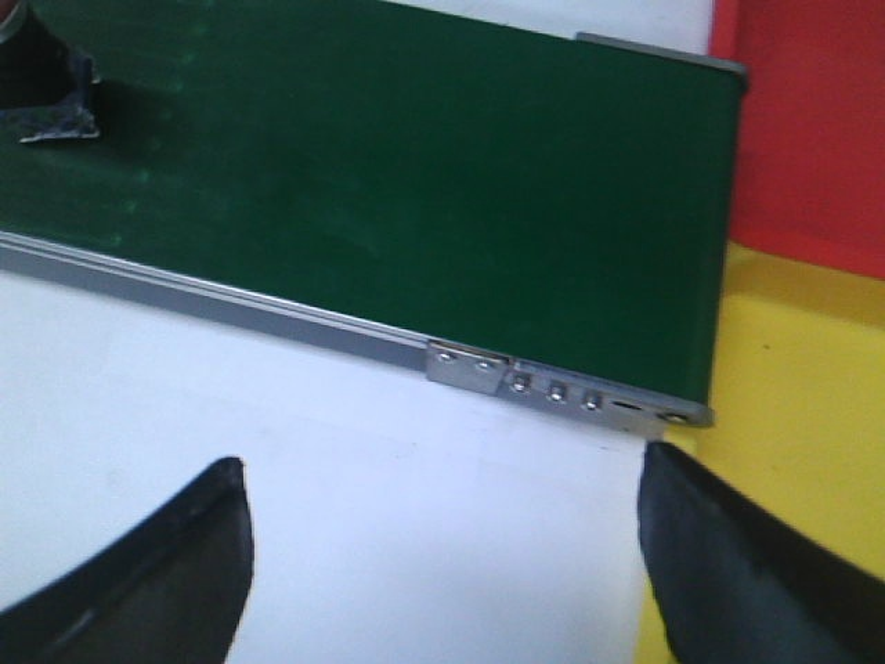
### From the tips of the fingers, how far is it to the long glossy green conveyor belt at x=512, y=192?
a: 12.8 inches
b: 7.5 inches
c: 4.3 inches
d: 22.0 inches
b

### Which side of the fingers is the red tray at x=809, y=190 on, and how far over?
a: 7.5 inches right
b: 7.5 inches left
a

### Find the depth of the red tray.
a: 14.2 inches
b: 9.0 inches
a

